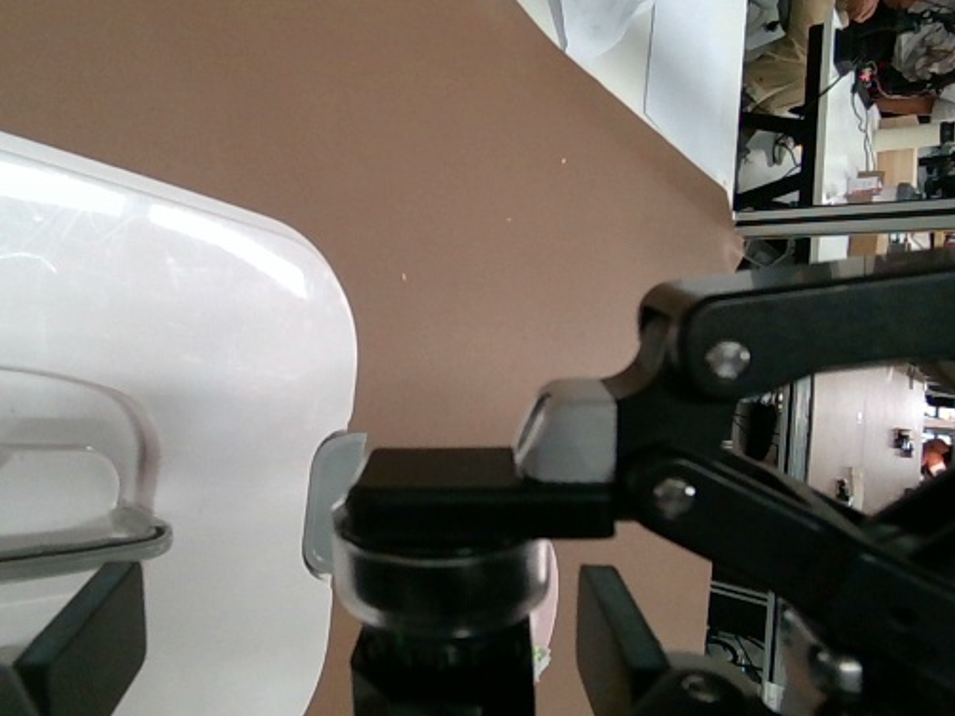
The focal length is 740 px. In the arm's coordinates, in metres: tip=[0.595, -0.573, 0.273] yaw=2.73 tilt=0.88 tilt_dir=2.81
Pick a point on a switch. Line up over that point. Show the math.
Switch: pixel (437, 699)
Where the gripper would land: (360, 605)
Gap right in the image ≈ -0.002 m
Gap up in the image ≈ -0.014 m
Image right, in the arm's axes = (cos(yaw), sin(yaw)) = (cos(2.73), sin(2.73)) = (-0.916, 0.400)
Image up, in the arm's axes = (-sin(yaw), cos(yaw)) = (-0.400, -0.916)
Move = gap right × image right + gap up × image up = -0.002 × (-0.916, 0.400) + (-0.014) × (-0.400, -0.916) = (0.007, 0.012) m
Target = tip + move = (0.595, -0.573) + (0.007, 0.012) = (0.602, -0.561) m
Distance to move = √(0.007² + 0.012²) = 0.014 m
Lined up before moving (within 0.02 m)? 0.014 < 0.02, so yes
